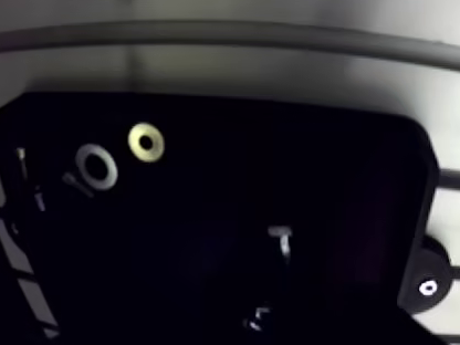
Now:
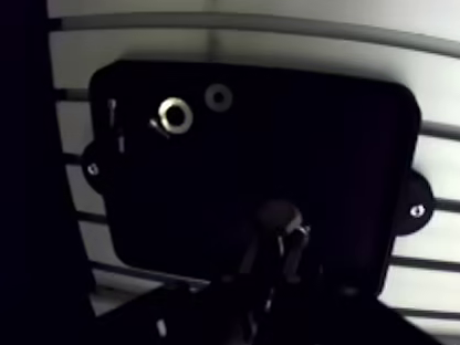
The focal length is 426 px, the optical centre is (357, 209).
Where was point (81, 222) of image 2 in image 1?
[21, 280]
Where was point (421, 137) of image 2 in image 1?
[438, 191]
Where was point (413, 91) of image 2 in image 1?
[424, 126]
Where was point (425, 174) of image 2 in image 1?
[440, 239]
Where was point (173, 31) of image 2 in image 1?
[83, 51]
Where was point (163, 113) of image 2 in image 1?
[81, 164]
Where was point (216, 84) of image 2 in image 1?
[141, 124]
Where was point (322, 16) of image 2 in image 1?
[284, 17]
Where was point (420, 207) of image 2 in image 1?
[432, 283]
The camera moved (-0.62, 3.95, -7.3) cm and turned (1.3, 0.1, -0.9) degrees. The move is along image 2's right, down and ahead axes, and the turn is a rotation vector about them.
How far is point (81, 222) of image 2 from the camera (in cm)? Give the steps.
Match in image 1: (21, 280)
Lens distortion: too large to triangulate
Estimated depth ≈ 28.8 cm
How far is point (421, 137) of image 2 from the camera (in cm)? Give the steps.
Match in image 1: (438, 191)
Lens distortion: small
With the camera's turn undone = (438, 191) rotated by (-1.3, -0.1, 0.9) degrees = (437, 202)
Parallax in y = 202 - 137 = 65 px
Pixels from centre = 202 - 209 = -7 px
Depth = (focal length × move down - pixels from centre × move ahead) / parallax = (426 × 3.95 - (-7) × (-7.3)) / 65 = (1682.7 - 51.1) / 65 = 1631.6 / 65 = 25.1 cm
